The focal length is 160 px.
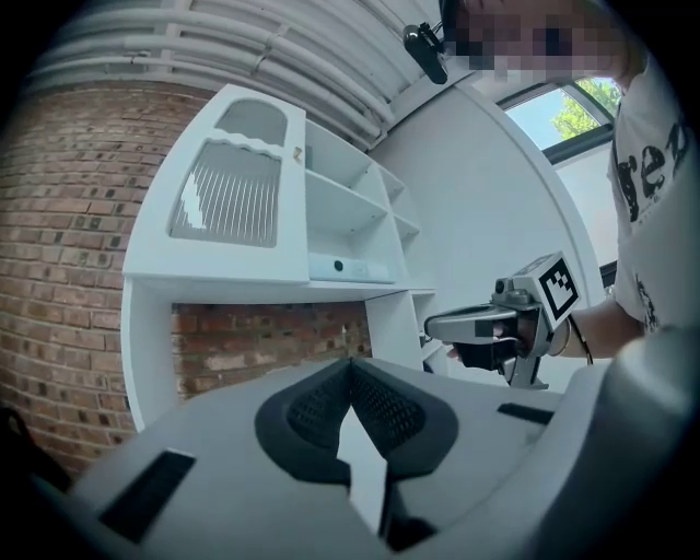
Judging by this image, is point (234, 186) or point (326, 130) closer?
point (234, 186)

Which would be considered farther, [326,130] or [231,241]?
[326,130]

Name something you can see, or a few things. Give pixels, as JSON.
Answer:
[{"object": "door", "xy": [235, 193]}]

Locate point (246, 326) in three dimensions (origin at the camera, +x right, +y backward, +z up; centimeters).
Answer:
(-35.7, -49.9, -16.8)

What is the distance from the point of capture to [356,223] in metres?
0.720

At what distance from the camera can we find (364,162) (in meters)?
0.741

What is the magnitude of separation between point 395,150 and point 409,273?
115.9 cm

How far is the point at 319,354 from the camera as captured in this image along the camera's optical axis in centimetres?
65.1

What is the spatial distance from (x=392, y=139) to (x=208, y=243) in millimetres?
1737

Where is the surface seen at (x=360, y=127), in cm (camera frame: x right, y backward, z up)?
(7.6, -106.2, 121.5)

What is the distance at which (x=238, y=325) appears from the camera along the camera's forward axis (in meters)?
0.483

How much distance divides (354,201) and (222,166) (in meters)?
0.431

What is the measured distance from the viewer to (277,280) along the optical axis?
0.871 ft

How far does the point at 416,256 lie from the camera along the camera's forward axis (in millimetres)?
889

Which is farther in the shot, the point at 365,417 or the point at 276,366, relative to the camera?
the point at 276,366

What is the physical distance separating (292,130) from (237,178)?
0.899ft

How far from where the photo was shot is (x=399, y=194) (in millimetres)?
978

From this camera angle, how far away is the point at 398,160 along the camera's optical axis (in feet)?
3.966
